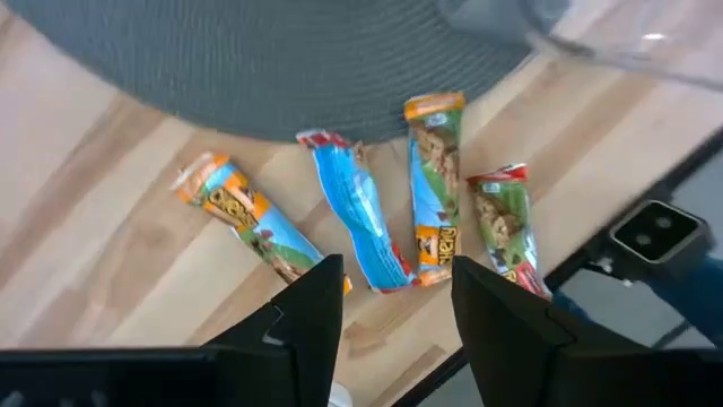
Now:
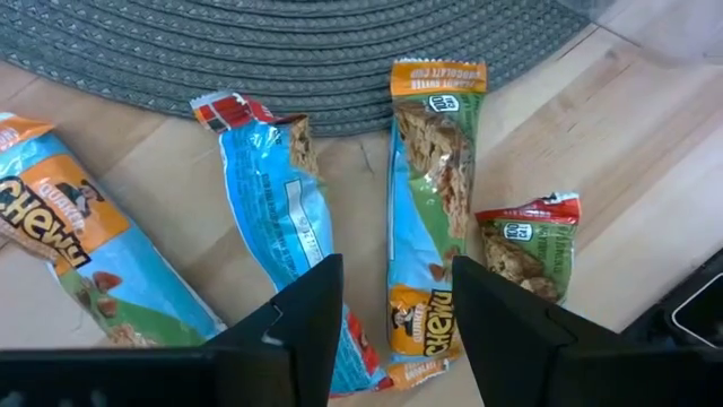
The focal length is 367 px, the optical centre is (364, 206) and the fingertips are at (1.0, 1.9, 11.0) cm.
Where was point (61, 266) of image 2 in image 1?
[240, 228]
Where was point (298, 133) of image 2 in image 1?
[357, 149]
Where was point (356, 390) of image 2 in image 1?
[400, 286]
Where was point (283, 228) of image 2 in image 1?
[353, 199]
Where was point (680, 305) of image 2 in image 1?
[619, 226]
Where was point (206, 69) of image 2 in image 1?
[300, 115]
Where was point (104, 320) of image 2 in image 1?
[266, 253]
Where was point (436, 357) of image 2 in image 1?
[446, 267]
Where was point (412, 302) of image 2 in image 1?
[429, 234]
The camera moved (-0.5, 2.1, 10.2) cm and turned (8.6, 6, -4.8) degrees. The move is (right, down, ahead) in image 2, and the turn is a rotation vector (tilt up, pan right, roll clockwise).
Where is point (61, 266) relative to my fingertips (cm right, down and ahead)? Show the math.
Same point in image 1: (240, 228)
Lens distortion: small
Corrected for the turn = (240, 228) rotated by (-8.6, -6, 4.8) degrees = (189, 273)
Shift in x = 189 − 61 = 128 px
Pixels from centre = 189 − 364 = -175 px
Depth = (focal length × move right − pixels from centre × move ahead) ÷ shift = (367 × (-0.5) − (-175) × 10.2) ÷ 128 = (-183.5 − (-1785)) ÷ 128 = 1601.5 ÷ 128 = 12.5 cm
Right of the camera ≈ -10.5 cm
Down from the camera ≈ 2.1 cm
From the fingertips = (right, down, depth) − fingertips = (-10.5, 2.1, 12.5) − (1.0, 1.9, 11.0) = (-11.5, 0.2, 1.5) cm
Between the fingers? no
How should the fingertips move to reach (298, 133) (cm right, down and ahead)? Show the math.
Same point in image 1: (357, 149)
Lens distortion: small
Corrected for the turn = (357, 149) rotated by (-8.6, -6, 4.8) degrees = (321, 202)
Shift in y = 202 − 133 = 69 px
Pixels from centre = 202 − 206 = -4 px
Depth = (focal length × move down − pixels from centre × move ahead) ÷ shift = (367 × 2.1 − (-4) × 10.2) ÷ 69 = (770.7 − (-40.8)) ÷ 69 = 811.5 ÷ 69 = 11.8 cm
Right of the camera = (x − centre x) × depth ÷ focal length = (298 − 364) × 11.8 ÷ 367 = -2.1 cm
Down from the camera = (y − centre y) × depth ÷ focal length = (133 − 206) × 11.8 ÷ 367 = -2.3 cm
From the fingertips = (right, down, depth) − fingertips = (-2.1, -2.3, 11.8) − (1.0, 1.9, 11.0) = (-3.1, -4.2, 0.8) cm
Between the fingers? no
